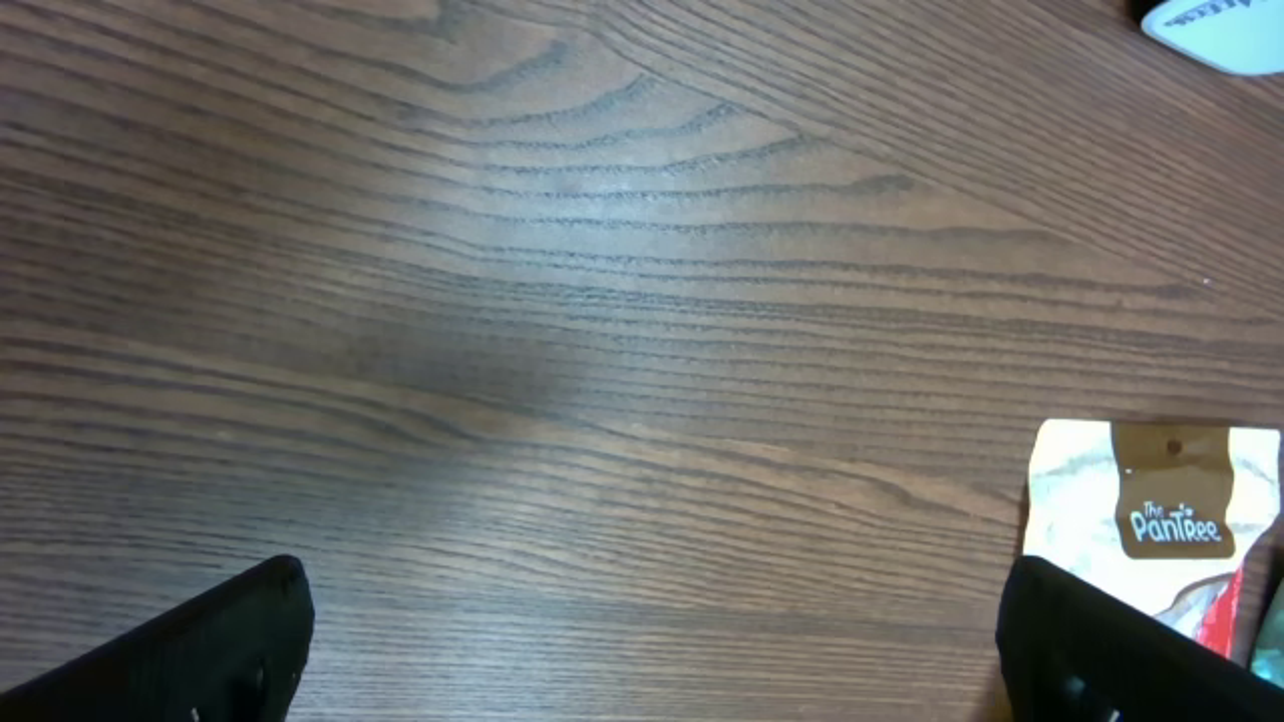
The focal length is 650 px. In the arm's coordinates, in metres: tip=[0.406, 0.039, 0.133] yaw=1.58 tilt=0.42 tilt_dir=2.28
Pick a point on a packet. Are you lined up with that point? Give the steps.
Packet: at (1152, 492)
Going straight down, the gripper lands at: (511, 384)
Gap right in the picture ~ 0.310 m
Gap up in the picture ~ -0.073 m
Picture right, in the arm's axes = (cos(yaw), sin(yaw)) = (cos(1.58), sin(1.58)) = (-0.009, 1.000)
Picture up, in the arm's axes = (-sin(yaw), cos(yaw)) = (-1.000, -0.009)
Move = gap right * picture right + gap up * picture up = 0.310 * (-0.009, 1.000) + (-0.073) * (-1.000, -0.009) = (0.070, 0.311) m
Target = tip + move = (0.406, 0.039) + (0.070, 0.311) = (0.476, 0.350) m
Length of the move = sqrt(0.070**2 + 0.311**2) = 0.319 m
Lined up (within 0.02 m)? 0.319 >= 0.02, so no
